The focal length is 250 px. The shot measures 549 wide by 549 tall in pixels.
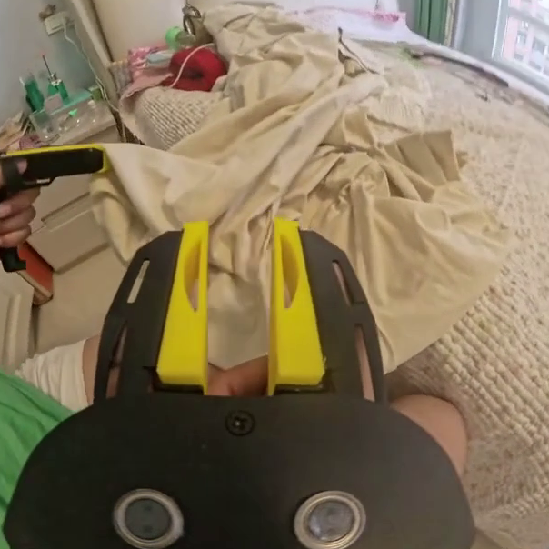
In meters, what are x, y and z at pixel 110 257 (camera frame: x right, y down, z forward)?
(-0.752, -0.054, 1.018)

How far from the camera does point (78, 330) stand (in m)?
0.846

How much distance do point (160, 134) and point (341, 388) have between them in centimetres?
66.3

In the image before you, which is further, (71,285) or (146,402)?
(71,285)

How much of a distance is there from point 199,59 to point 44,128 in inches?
24.83

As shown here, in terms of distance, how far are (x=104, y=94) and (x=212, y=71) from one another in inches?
21.42

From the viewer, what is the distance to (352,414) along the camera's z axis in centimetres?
5.4

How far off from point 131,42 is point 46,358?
101.4 centimetres

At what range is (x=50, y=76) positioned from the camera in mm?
556

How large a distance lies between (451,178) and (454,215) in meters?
0.065

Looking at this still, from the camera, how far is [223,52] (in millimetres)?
467

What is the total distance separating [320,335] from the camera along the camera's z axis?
0.075 metres

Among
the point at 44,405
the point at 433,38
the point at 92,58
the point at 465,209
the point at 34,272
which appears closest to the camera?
the point at 44,405

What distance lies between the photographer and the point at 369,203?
0.932 ft

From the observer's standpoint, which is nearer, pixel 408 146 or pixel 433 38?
pixel 408 146

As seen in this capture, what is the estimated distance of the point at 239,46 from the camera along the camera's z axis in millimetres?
445

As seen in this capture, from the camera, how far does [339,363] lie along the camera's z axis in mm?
69

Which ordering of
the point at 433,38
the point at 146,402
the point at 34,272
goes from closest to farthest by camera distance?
1. the point at 146,402
2. the point at 34,272
3. the point at 433,38

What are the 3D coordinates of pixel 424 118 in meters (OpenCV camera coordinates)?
(0.328, -0.305, 0.421)

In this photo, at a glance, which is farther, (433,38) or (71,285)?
(433,38)

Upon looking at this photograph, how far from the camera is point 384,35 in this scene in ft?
3.172

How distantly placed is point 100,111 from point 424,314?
1067 millimetres

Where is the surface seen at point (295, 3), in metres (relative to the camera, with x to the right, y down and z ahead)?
(0.163, -1.285, 0.776)
